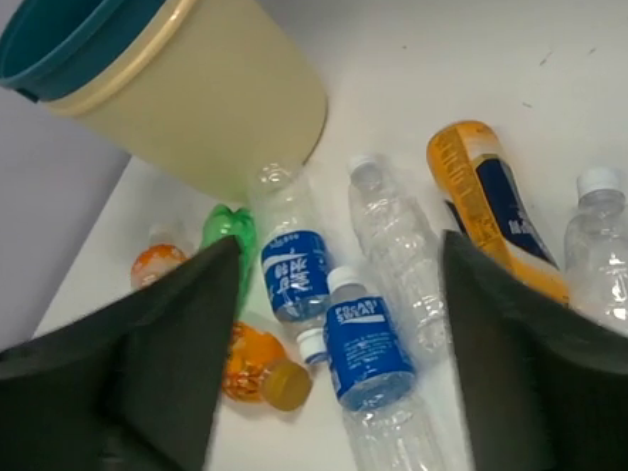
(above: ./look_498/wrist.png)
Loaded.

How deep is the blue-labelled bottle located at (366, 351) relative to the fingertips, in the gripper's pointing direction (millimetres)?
85 millimetres.
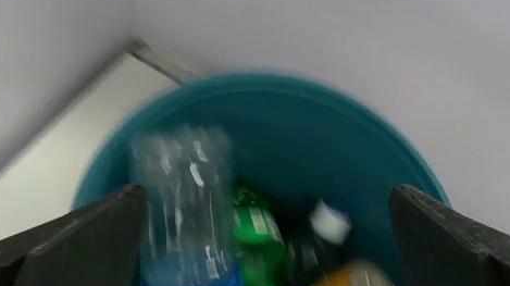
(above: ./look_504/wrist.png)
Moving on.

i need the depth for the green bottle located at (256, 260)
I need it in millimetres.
347 millimetres.
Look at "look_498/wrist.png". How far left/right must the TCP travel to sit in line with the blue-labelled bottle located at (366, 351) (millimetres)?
Right by 9 millimetres.
